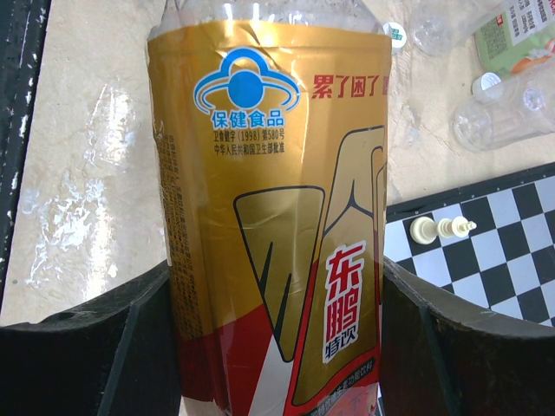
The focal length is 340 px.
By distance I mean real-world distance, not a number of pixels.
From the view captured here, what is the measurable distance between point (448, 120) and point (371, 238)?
33.9cm

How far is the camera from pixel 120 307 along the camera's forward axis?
0.081 metres

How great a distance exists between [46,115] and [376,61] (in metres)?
0.284

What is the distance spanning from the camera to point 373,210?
91 millimetres

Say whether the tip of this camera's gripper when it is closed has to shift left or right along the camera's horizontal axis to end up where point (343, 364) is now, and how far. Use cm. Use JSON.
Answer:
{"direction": "right", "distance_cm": 1.9}

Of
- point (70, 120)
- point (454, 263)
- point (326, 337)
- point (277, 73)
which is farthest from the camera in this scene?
point (454, 263)

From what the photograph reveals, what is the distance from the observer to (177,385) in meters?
0.109

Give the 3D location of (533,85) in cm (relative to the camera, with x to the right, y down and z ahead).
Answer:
(21.4, -11.0, 28.9)

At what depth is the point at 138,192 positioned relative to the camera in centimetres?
27.8

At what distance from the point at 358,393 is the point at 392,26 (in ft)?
1.195

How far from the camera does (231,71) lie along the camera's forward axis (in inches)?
2.47

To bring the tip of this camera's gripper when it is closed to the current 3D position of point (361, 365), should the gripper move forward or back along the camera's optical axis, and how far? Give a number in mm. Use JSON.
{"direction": "back", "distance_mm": 44}

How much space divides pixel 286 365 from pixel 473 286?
1.009ft

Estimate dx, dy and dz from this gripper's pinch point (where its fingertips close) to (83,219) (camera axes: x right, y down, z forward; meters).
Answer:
(-0.156, -0.013, 0.115)

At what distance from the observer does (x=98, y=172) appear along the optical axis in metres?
0.271

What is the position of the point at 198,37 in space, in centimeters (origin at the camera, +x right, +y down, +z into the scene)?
(-1.6, -3.2, 6.2)

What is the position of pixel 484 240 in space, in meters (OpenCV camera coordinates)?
(0.202, 0.028, 0.342)

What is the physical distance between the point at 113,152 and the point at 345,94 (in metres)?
0.255

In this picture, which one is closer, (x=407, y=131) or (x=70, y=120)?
(x=70, y=120)

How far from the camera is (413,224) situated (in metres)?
0.316

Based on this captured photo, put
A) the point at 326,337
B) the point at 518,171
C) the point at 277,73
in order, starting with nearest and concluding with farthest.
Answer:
the point at 277,73
the point at 326,337
the point at 518,171

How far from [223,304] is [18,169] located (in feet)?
0.853

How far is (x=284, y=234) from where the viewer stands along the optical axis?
76 millimetres

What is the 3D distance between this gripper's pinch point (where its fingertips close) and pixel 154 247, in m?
0.164

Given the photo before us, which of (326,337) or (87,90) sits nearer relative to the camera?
(326,337)

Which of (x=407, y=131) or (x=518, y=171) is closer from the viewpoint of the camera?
(x=407, y=131)

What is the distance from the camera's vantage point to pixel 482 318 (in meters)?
0.070
